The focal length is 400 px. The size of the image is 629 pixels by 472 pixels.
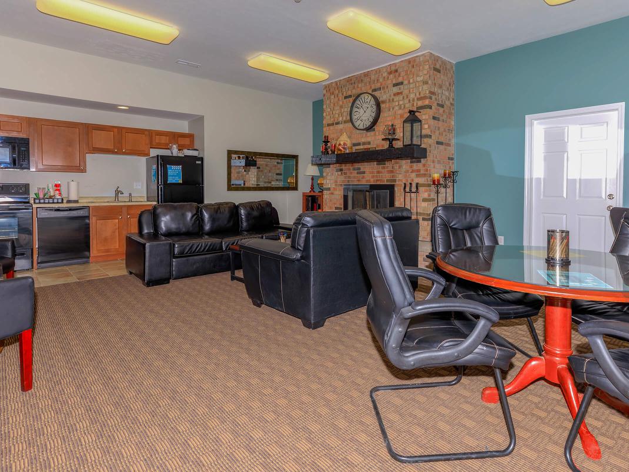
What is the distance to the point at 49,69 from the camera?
5.23 m

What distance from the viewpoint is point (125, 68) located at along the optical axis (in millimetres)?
5837

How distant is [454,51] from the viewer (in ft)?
17.3

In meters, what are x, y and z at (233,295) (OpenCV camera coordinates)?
(-0.82, 0.61, 4.06)

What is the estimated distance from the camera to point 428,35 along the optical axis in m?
4.78

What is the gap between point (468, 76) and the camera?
5.55 meters

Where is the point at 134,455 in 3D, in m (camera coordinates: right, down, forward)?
(-0.73, 0.88, 1.61)

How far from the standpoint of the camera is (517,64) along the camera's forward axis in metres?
5.06

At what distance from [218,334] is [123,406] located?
41.7 inches

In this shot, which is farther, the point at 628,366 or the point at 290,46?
the point at 290,46

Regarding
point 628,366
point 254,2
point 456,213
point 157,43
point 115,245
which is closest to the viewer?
point 628,366

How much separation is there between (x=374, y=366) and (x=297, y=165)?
6287mm

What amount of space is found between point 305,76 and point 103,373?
5.27 metres

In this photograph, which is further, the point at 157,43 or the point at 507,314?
the point at 157,43

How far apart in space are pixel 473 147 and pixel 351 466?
4981 millimetres

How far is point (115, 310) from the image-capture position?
3582 millimetres

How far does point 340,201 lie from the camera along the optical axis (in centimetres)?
678

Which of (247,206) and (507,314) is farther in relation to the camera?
(247,206)

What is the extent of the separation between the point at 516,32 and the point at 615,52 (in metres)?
1.03

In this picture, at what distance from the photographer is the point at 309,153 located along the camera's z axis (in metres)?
8.45

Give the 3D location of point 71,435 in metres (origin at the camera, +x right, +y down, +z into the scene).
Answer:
(-1.06, 0.86, 1.73)

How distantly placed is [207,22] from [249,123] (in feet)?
9.77

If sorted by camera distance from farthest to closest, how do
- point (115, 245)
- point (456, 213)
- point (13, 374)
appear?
1. point (115, 245)
2. point (456, 213)
3. point (13, 374)
